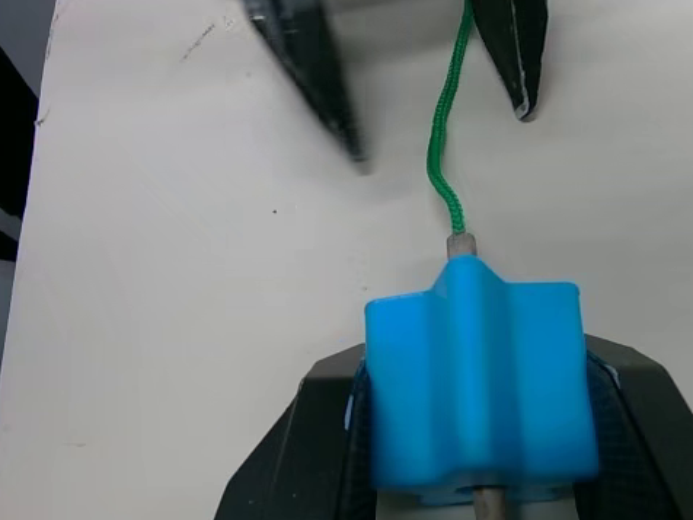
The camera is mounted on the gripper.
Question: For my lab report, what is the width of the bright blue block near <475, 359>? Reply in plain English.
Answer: 1.2 inches wide.

